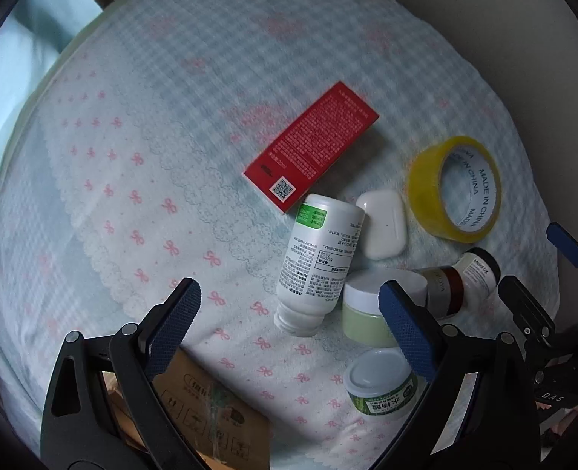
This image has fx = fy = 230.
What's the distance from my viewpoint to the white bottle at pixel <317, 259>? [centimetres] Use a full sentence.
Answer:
From the look of it, the white bottle at pixel <317, 259> is 15.7 centimeters from the camera.
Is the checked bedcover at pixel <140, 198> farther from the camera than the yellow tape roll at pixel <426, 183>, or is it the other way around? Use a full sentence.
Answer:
From the camera's viewpoint, the farther of the checked bedcover at pixel <140, 198> and the yellow tape roll at pixel <426, 183> is the checked bedcover.
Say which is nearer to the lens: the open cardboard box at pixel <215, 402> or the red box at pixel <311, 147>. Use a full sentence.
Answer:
Measured from the camera, the closer of the open cardboard box at pixel <215, 402> and the red box at pixel <311, 147> is the red box.
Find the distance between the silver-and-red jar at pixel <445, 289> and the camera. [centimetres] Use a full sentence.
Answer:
Measured from the camera, the silver-and-red jar at pixel <445, 289> is 16.0 centimeters away.
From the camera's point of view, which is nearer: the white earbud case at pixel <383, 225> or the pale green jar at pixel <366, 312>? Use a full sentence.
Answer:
Between the white earbud case at pixel <383, 225> and the pale green jar at pixel <366, 312>, the lens is nearest to the pale green jar.
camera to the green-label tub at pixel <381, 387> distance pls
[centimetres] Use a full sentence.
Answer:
The green-label tub at pixel <381, 387> appears at a camera distance of 16.0 centimeters.
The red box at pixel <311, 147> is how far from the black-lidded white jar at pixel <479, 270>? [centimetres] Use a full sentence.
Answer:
Measured point to point, the black-lidded white jar at pixel <479, 270> and the red box at pixel <311, 147> are 18.8 centimeters apart.
